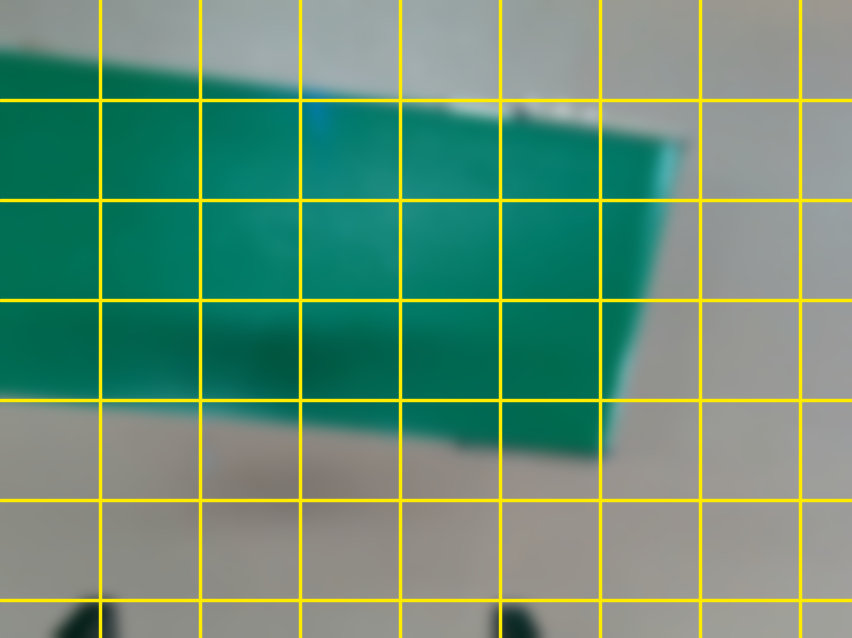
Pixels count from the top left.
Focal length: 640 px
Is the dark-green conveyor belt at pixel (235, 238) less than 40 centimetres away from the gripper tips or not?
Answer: Yes
